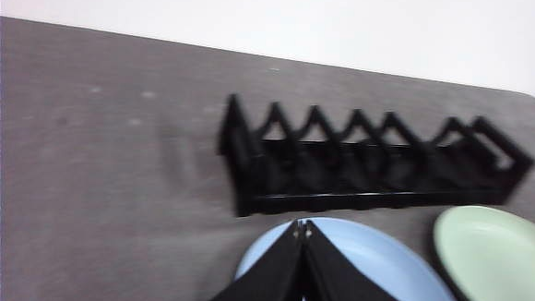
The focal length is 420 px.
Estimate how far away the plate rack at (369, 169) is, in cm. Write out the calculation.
Physical size ≈ 40.6 cm
Edge pixels: (220, 154), (521, 181)
Size in the image = √((521 - 220)² + (181 - 154)²) = 302 px
Distance from the camera = focal length × physical size / size in the image = 420 × 40.6 / 302 = 56.5 cm
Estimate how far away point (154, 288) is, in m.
0.33
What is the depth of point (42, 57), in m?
0.56
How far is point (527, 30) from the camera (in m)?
0.97
